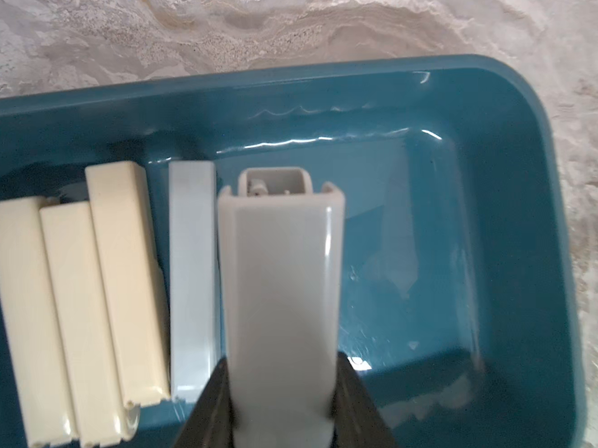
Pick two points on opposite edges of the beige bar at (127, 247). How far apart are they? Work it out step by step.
True size ≈ 13.4 cm
Edge pixels: (113, 162), (153, 404)
Size in the image = sqrt((153 - 113)^2 + (404 - 162)^2) = 245 px
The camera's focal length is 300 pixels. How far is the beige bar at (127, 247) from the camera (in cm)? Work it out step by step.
Depth = focal length * true size / size in the image = 300 * 13.4 / 245 = 16.4 cm
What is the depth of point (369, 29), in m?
0.23
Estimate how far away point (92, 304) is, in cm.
17.2
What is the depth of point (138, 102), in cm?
14.9
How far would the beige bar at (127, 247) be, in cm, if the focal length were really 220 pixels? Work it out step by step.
Depth = focal length * true size / size in the image = 220 * 13.4 / 245 = 12.0 cm
